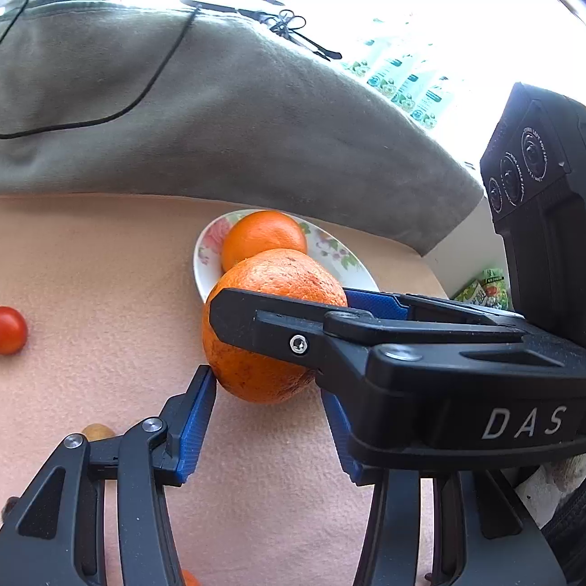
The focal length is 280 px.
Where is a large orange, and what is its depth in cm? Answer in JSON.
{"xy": [257, 232], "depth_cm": 19.0}
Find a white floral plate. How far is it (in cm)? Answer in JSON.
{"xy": [325, 249], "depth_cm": 28.3}
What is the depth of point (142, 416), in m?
0.141
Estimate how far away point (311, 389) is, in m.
0.201
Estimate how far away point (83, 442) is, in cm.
6.4
